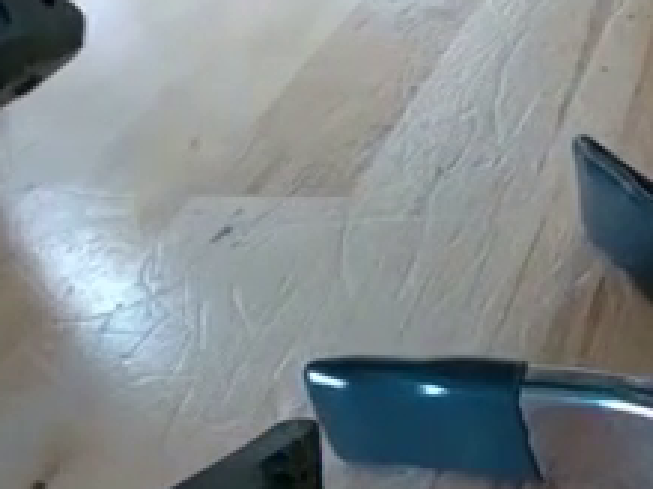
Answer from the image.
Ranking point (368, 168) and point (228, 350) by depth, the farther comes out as point (368, 168).
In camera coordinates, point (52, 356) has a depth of 209 mm.
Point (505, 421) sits 135 mm from the camera.
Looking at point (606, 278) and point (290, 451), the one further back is point (606, 278).
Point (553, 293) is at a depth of 177 mm.
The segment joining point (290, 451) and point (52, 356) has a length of 126 mm.
